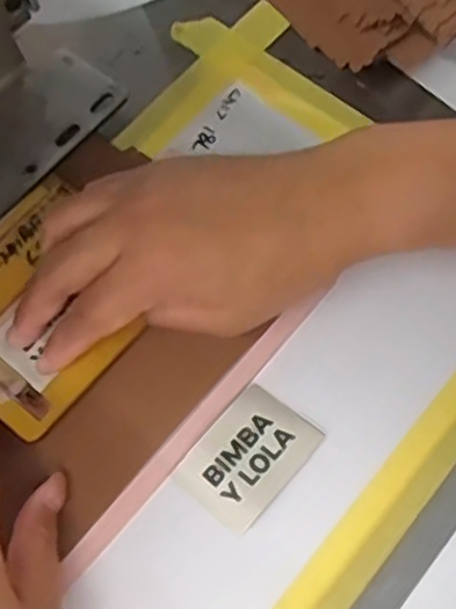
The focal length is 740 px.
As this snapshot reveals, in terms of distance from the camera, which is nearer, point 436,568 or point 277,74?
point 436,568

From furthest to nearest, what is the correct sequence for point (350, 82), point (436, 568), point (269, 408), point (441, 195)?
point (350, 82)
point (436, 568)
point (269, 408)
point (441, 195)

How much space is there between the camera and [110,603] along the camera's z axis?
29.5cm

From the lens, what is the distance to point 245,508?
30.9 cm

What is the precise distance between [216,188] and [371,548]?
0.539 ft

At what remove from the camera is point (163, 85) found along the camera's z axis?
1.363ft

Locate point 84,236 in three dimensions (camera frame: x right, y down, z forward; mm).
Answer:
(-59, -28, 313)

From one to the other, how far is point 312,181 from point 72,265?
0.105 metres

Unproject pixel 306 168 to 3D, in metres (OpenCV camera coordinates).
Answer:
(0.033, -0.055, 0.306)

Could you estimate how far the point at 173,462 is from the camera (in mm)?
319

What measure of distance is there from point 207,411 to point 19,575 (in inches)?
3.93

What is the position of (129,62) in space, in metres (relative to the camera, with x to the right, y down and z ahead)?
(-0.053, -0.132, 0.419)

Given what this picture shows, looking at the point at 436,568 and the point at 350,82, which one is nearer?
the point at 436,568

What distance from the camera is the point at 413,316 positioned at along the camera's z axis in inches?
13.53

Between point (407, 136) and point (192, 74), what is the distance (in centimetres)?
15.6

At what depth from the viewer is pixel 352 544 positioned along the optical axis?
0.305 meters

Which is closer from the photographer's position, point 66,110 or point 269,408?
point 269,408

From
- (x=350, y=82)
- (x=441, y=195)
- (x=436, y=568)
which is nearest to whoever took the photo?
(x=441, y=195)

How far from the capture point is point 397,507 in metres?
0.312

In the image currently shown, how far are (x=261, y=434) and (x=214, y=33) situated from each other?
0.231 metres

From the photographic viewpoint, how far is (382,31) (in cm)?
37.7

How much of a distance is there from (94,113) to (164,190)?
0.334ft

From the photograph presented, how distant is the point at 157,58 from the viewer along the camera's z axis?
421mm
